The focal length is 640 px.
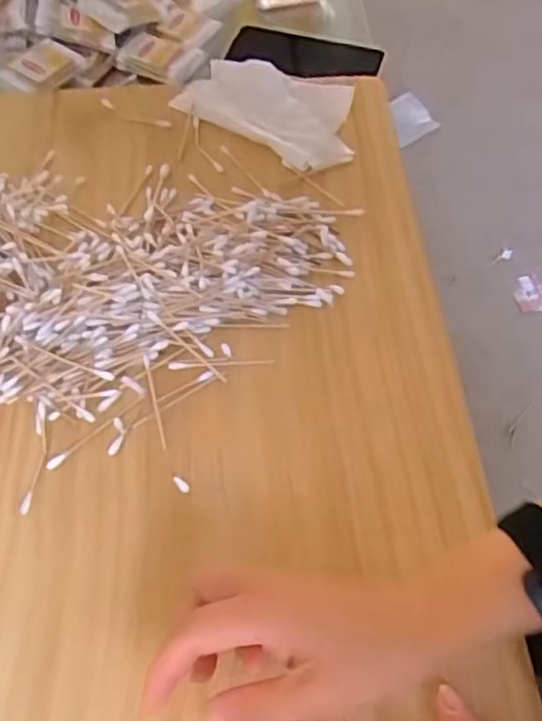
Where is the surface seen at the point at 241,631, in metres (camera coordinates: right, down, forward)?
(-0.012, 0.119, 0.271)

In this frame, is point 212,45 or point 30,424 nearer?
point 30,424

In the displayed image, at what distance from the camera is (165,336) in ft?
1.435

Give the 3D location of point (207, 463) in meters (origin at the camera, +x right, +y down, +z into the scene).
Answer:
(-0.037, 0.064, 0.390)

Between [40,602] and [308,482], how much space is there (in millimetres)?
159

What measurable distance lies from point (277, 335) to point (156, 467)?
0.123 metres

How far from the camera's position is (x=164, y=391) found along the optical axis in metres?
0.421

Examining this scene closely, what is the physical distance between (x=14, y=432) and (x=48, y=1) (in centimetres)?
51.9

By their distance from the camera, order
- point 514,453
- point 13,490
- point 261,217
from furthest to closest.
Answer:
point 514,453, point 261,217, point 13,490

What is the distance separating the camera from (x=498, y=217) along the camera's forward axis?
3.889 ft

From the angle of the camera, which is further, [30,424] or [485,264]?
[485,264]

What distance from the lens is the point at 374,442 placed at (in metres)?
0.390

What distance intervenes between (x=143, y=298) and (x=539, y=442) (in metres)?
0.745

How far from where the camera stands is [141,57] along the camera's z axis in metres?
0.712

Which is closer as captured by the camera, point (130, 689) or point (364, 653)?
point (364, 653)

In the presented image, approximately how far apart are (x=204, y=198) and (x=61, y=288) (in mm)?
137

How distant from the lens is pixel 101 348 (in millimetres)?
434

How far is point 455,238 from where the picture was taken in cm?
117.3

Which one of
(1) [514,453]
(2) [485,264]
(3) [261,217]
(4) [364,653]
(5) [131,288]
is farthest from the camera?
(2) [485,264]

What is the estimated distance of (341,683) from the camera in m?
0.255

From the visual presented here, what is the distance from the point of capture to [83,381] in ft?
1.393

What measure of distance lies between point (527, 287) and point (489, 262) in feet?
0.306

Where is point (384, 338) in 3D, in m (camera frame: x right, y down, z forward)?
(0.080, -0.014, 0.442)
